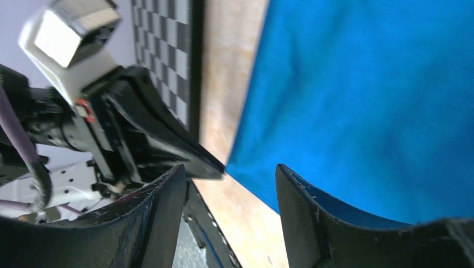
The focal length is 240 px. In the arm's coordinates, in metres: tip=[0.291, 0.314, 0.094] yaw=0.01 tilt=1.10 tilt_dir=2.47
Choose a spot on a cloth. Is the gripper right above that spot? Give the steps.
Cloth: at (358, 115)
Spot straight below the gripper: (313, 147)
Offset right in the picture ~ 0.033 m
Offset up in the picture ~ 0.031 m
Picture right, in the arm's axes = (cos(yaw), sin(yaw)) = (cos(0.01), sin(0.01)) = (1.000, 0.010)
Picture up, in the arm's axes = (-sin(yaw), cos(yaw)) = (-0.010, 1.000)
Move = offset right * picture right + offset up * picture up = 0.033 * (1.000, 0.010) + 0.031 * (-0.010, 1.000) = (0.033, 0.031) m
Target = tip + move = (0.291, 0.314) + (0.033, 0.031) = (0.324, 0.345) m
Distance to move = sqrt(0.033**2 + 0.031**2) = 0.045 m
Lined up (within 0.02 m)? 0.045 >= 0.02, so no
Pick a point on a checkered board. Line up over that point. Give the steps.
Checkered board: at (166, 48)
Spot straight below the gripper: (313, 147)
Offset right in the picture ~ -0.274 m
Offset up in the picture ~ 0.089 m
Picture right, in the arm's axes = (cos(yaw), sin(yaw)) = (cos(0.01), sin(0.01)) = (1.000, 0.010)
Picture up, in the arm's axes = (-sin(yaw), cos(yaw)) = (-0.010, 1.000)
Move = offset right * picture right + offset up * picture up = -0.274 * (1.000, 0.010) + 0.089 * (-0.010, 1.000) = (-0.275, 0.086) m
Target = tip + move = (0.291, 0.314) + (-0.275, 0.086) = (0.016, 0.400) m
Distance to move = sqrt((-0.275)**2 + 0.086**2) = 0.288 m
Lined up before the move (within 0.02 m)? 0.288 >= 0.02, so no
